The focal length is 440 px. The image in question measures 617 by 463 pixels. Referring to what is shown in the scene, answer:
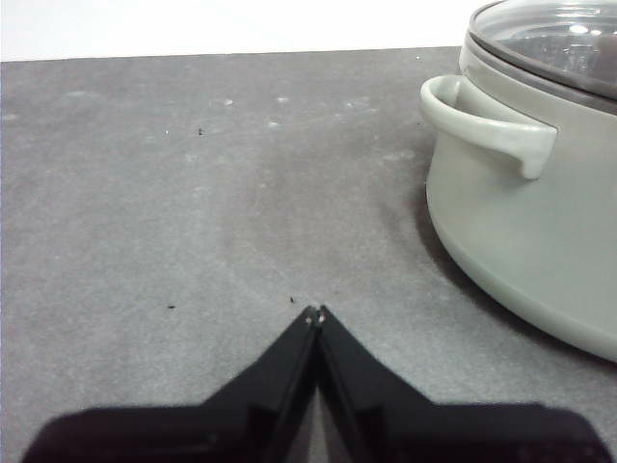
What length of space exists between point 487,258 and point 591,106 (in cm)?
9.1

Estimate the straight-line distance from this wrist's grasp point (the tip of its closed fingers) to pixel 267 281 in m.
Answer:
0.151

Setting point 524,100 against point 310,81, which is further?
point 310,81

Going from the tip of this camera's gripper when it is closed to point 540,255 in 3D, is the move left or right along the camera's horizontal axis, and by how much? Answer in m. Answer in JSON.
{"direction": "right", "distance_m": 0.105}

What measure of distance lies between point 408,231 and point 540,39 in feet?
0.527

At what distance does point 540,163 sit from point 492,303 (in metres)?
0.107

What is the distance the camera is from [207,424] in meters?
0.054

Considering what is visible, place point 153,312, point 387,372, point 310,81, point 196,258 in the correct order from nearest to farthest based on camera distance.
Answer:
point 387,372, point 153,312, point 196,258, point 310,81

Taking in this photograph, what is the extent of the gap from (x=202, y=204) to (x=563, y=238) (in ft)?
0.832

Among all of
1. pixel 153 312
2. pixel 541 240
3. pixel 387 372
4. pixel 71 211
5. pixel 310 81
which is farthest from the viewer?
pixel 310 81

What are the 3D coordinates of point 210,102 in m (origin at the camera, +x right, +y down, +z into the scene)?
(-0.125, -0.154, 0.521)

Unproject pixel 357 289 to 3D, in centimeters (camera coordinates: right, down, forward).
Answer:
(2.6, 3.6, 27.5)

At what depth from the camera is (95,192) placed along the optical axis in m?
0.360

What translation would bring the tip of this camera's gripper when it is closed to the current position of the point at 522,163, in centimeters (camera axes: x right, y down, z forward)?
(8.9, -5.7, 5.8)

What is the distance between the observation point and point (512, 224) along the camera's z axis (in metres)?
0.213

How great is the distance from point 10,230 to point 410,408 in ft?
1.151

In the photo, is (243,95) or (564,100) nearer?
(564,100)

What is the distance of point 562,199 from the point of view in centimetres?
18.9

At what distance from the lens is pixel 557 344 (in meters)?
0.242

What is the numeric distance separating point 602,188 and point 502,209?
4.7 cm

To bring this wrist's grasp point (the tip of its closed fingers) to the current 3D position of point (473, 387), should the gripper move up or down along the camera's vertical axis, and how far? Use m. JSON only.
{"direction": "down", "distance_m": 0.051}

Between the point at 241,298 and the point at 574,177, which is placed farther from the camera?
the point at 241,298

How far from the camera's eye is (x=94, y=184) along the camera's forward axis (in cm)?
37.0

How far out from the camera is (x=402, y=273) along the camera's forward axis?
28.7 cm

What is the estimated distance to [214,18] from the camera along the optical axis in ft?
2.155

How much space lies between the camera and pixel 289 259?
0.973 feet

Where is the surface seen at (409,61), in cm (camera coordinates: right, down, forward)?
(13.9, -25.5, 65.5)
